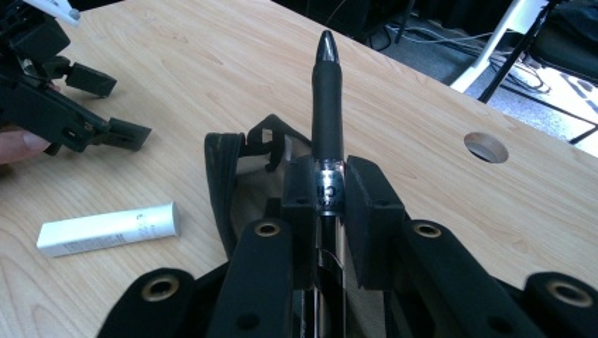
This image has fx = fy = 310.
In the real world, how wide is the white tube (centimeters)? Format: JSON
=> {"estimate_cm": 2.3}
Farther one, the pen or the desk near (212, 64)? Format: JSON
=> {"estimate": "desk"}
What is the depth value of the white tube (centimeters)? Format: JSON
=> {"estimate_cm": 21.5}
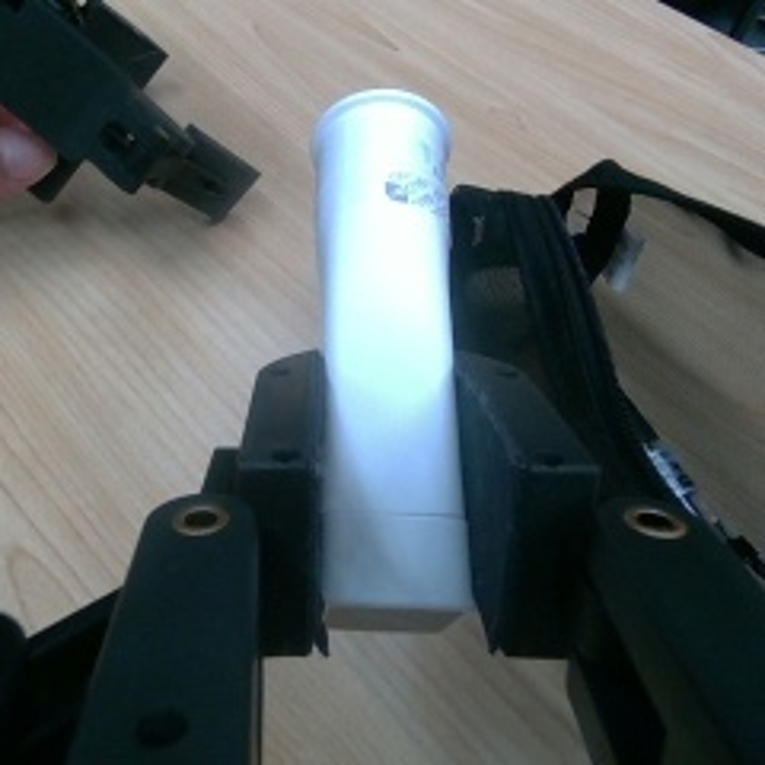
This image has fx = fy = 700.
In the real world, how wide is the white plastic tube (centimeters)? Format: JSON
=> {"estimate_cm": 2.0}
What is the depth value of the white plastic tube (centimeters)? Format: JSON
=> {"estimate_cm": 11.4}
